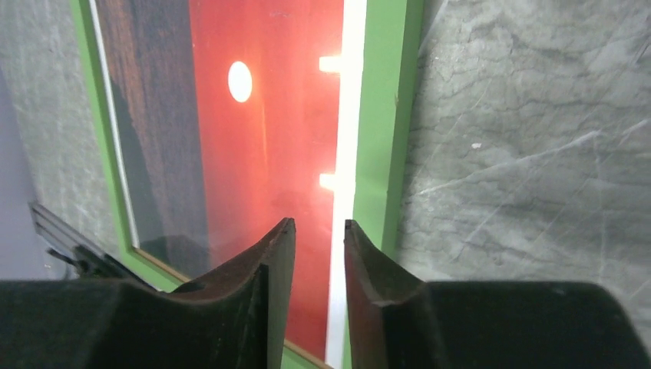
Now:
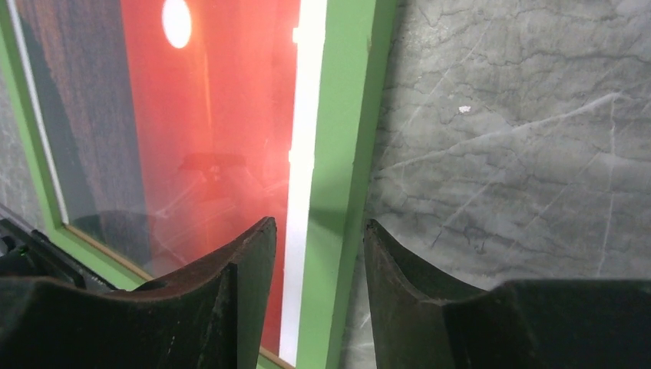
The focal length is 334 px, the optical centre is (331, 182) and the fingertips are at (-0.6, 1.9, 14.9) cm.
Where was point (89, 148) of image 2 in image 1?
[161, 183]
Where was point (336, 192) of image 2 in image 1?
[374, 215]
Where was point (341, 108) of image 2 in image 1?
[376, 147]
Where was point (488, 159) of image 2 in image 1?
[499, 185]
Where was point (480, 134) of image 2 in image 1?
[491, 165]
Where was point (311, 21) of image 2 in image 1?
[349, 81]
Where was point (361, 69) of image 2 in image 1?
[391, 117]
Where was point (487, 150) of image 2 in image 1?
[497, 178]
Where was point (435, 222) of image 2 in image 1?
[458, 239]
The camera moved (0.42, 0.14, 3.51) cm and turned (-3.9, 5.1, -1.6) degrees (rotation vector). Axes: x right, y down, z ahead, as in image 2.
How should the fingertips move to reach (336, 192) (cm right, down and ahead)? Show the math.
In image 1: (374, 215)
Lens distortion: small
With the camera's turn undone = (374, 215) rotated by (3.9, -5.1, 1.6) degrees = (343, 193)
Parallax in x = 343 − 336 = 7 px, too small to triangulate
Depth ≈ 15.4 cm
Right of the camera = (x − centre x) × depth ÷ focal length = (336 − 331) × 15.4 ÷ 334 = 0.2 cm
Down from the camera = (y − centre y) × depth ÷ focal length = (192 − 182) × 15.4 ÷ 334 = 0.5 cm
Offset = (right, down, depth) − fingertips = (0.2, 0.5, 15.4) − (-0.6, 1.9, 14.9) = (0.8, -1.4, 0.5) cm
Would the fingertips close on that exact spot? maybe
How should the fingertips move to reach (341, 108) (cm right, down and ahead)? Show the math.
In image 1: (376, 147)
Lens distortion: small
With the camera's turn undone = (376, 147) rotated by (3.9, -5.1, 1.6) degrees = (348, 125)
Parallax in y = 125 − 108 = 17 px
Pixels from centre = 125 − 182 = -57 px
Depth = (focal length × move down − pixels from centre × move ahead) ÷ parallax = (334 × 0.14 − (-57) × 3.51) ÷ 17 = (46.76 − (-200.07)) ÷ 17 = 246.83 ÷ 17 = 14.5 cm
Right of the camera = (x − centre x) × depth ÷ focal length = (341 − 331) × 14.5 ÷ 334 = 0.4 cm
Down from the camera = (y − centre y) × depth ÷ focal length = (108 − 182) × 14.5 ÷ 334 = -3.2 cm
Offset = (right, down, depth) − fingertips = (0.4, -3.2, 14.5) − (-0.6, 1.9, 14.9) = (1.0, -5.1, -0.4) cm
Would the fingertips close on that exact spot? no
